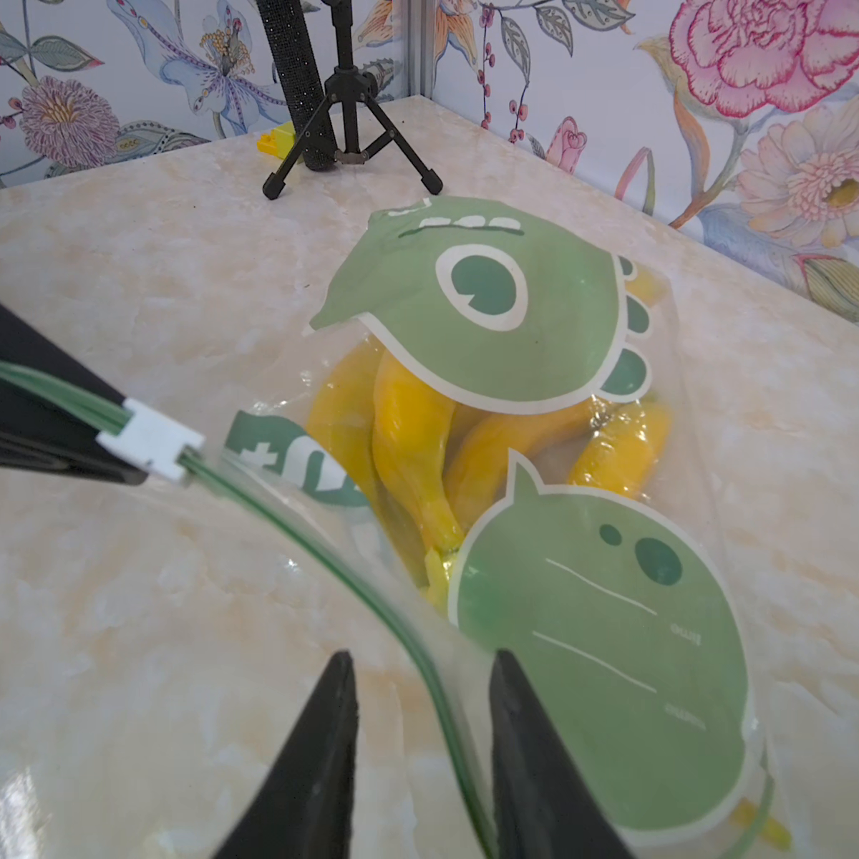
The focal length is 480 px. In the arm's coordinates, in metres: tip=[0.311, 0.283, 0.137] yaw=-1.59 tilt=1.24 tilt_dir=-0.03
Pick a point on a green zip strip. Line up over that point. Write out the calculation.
Green zip strip: pixel (99, 413)
Where the gripper would land: (418, 796)
Gap right in the image ≈ -0.056 m
Gap up in the image ≈ 0.023 m
Image right, in the arm's axes = (cos(yaw), sin(yaw)) = (cos(-1.59), sin(-1.59)) = (-0.019, -1.000)
Image up, in the arm's axes = (-sin(yaw), cos(yaw)) = (1.000, -0.019)
Move = gap right × image right + gap up × image up = -0.056 × (-0.019, -1.000) + 0.023 × (1.000, -0.019) = (0.024, 0.056) m
New position = tip + move = (0.311, 0.283) + (0.024, 0.056) = (0.335, 0.339) m
Distance to move = √(0.024² + 0.056²) = 0.061 m
Lined up before the move (within 0.02 m)? 0.061 ≥ 0.02, so no
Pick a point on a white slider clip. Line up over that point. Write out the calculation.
White slider clip: pixel (152, 439)
Where the gripper would land: (418, 796)
Gap right in the image ≈ -0.049 m
Gap up in the image ≈ 0.022 m
Image right, in the arm's axes = (cos(yaw), sin(yaw)) = (cos(-1.59), sin(-1.59)) = (-0.019, -1.000)
Image up, in the arm's axes = (-sin(yaw), cos(yaw)) = (1.000, -0.019)
Move = gap right × image right + gap up × image up = -0.049 × (-0.019, -1.000) + 0.022 × (1.000, -0.019) = (0.023, 0.049) m
New position = tip + move = (0.311, 0.283) + (0.023, 0.049) = (0.334, 0.332) m
Distance to move = √(0.023² + 0.049²) = 0.054 m
Lined up before the move (within 0.02 m)? 0.054 ≥ 0.02, so no
